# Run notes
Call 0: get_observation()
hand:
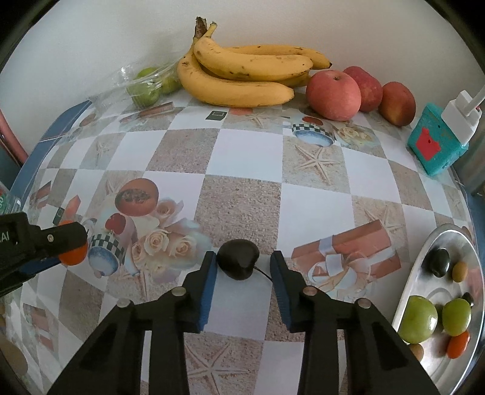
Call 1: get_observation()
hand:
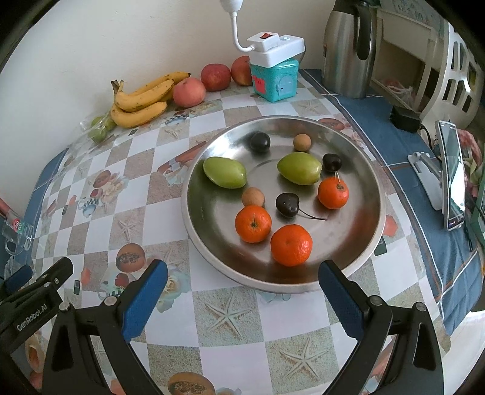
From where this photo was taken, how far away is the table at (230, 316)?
16.3 cm

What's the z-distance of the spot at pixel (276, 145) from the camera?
26.0 cm

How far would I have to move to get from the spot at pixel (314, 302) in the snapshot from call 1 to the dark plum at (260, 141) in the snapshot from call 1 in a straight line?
20.9 cm

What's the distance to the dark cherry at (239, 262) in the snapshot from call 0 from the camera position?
11.0 cm

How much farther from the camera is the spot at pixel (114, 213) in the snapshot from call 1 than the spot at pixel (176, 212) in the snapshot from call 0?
9.9 cm

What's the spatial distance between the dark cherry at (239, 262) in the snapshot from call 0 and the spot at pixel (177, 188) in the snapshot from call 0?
8.8 cm

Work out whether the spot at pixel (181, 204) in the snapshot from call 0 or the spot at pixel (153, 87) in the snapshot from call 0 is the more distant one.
the spot at pixel (153, 87) in the snapshot from call 0

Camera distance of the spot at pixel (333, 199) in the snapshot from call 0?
14.6 cm

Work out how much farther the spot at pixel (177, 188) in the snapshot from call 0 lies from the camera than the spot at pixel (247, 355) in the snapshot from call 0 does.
6.0 cm

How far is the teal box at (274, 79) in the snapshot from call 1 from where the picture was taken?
27.5 cm

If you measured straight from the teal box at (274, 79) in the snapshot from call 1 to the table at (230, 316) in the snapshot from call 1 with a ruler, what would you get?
36.5 cm

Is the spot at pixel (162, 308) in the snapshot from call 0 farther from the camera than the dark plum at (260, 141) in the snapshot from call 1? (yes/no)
no

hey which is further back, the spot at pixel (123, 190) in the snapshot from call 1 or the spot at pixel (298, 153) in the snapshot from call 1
the spot at pixel (123, 190) in the snapshot from call 1

